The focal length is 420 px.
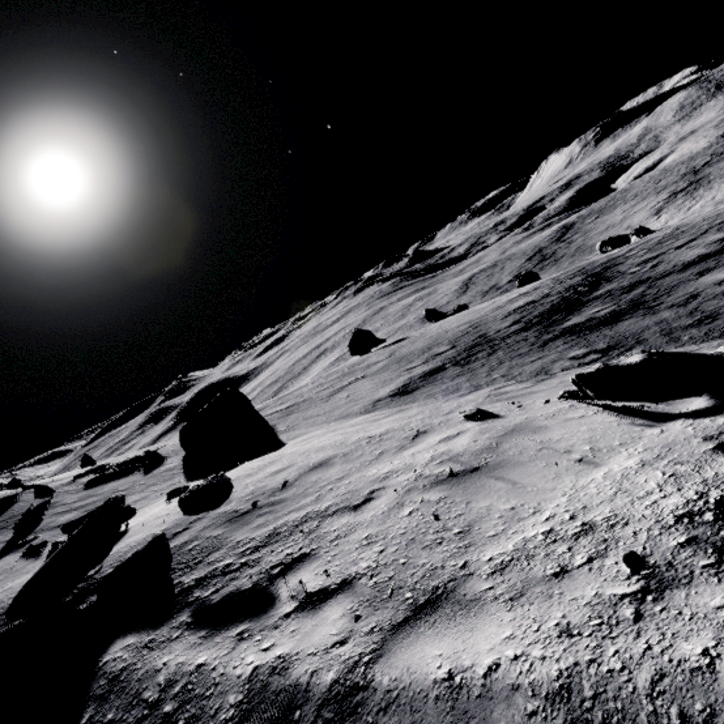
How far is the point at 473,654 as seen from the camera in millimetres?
2426

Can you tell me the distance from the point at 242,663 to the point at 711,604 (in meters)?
3.22

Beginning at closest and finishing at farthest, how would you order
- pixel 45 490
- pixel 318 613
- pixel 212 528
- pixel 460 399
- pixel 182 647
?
pixel 318 613
pixel 182 647
pixel 212 528
pixel 460 399
pixel 45 490

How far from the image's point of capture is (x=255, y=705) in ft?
9.90

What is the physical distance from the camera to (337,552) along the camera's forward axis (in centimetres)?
471

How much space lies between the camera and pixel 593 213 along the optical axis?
72.1 metres

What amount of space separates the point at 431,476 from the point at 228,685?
343 centimetres

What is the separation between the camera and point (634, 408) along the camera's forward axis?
6.32 meters

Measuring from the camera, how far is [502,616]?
2676mm

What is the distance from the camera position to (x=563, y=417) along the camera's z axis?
22.2 feet

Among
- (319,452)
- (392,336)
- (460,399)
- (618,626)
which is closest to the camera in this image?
(618,626)

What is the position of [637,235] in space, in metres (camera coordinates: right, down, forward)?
(21.57, -9.86, 32.09)

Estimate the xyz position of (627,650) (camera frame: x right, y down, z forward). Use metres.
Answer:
(1.25, 1.35, 1.98)

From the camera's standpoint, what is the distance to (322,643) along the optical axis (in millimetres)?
3247

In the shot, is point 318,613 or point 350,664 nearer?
point 350,664

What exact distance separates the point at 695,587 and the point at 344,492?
512 cm

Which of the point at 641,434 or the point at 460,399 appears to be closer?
the point at 641,434

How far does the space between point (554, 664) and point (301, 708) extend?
1.71m

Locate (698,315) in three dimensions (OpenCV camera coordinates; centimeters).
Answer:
(920, -126, 1123)

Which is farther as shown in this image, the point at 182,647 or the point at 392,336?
the point at 392,336

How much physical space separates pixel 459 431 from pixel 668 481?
4.14 m

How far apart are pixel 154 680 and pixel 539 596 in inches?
133

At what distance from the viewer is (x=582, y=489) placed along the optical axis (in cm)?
430
